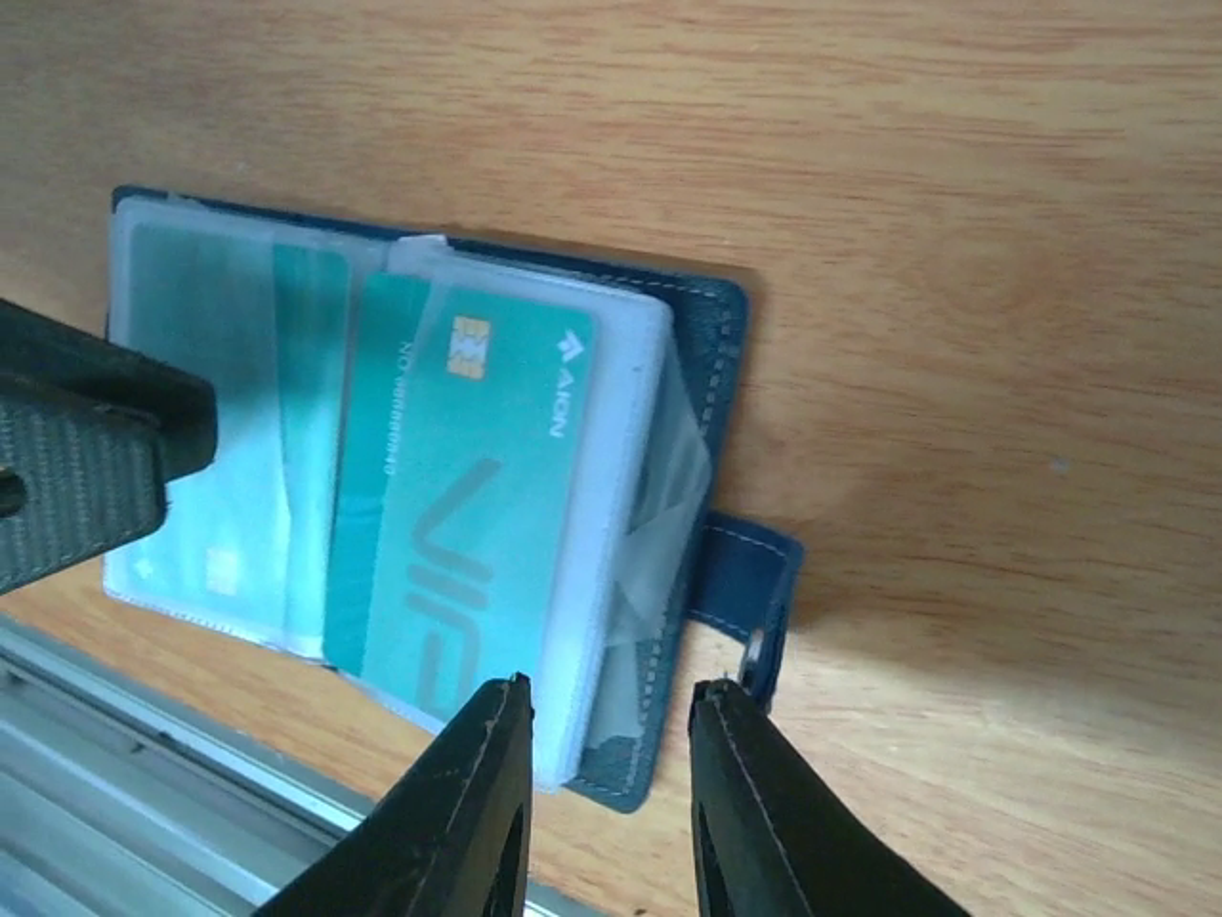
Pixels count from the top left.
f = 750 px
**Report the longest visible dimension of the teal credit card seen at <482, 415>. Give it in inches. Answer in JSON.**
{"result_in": 3.3}

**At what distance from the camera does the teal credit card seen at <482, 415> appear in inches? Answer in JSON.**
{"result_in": 5.5}

